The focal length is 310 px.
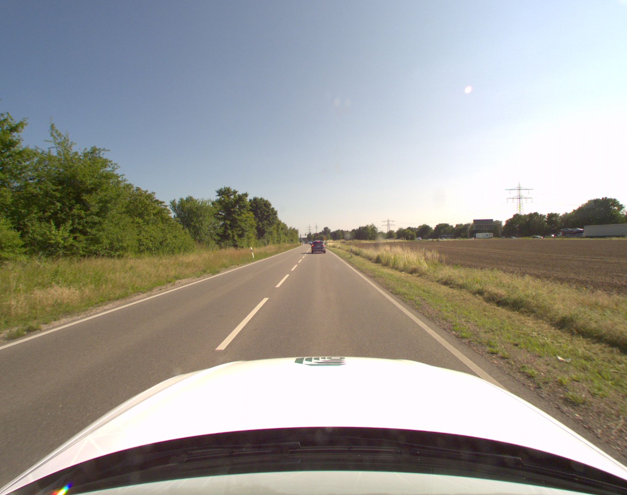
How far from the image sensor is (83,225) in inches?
484

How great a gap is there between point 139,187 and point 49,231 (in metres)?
7.05

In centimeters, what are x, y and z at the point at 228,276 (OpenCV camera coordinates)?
(-384, 127, 1390)

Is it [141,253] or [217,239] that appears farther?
[217,239]

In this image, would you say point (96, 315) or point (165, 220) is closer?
point (96, 315)

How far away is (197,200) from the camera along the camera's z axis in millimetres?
31978

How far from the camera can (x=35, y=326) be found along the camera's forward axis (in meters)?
5.70

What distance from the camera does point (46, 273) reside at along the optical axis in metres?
9.88

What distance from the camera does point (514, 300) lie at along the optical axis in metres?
7.21

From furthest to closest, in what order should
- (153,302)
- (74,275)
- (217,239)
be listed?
(217,239), (74,275), (153,302)

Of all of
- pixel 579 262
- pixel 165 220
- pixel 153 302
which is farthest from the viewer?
pixel 579 262

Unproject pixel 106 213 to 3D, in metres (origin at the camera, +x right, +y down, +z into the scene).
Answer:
(-8.77, -1.44, 13.03)

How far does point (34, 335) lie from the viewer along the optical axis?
5.17 metres

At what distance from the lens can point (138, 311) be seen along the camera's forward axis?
22.7ft

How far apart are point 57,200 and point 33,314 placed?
7607 millimetres

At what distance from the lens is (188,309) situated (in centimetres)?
710

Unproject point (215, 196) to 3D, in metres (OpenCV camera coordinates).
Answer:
(-11.26, -5.86, 35.35)

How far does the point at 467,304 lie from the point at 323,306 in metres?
3.48

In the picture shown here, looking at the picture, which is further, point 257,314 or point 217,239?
point 217,239

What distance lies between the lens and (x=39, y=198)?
11069 millimetres

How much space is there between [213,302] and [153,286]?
13.0ft

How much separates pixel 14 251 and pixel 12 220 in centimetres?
172

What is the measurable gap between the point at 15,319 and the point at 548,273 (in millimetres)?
21443
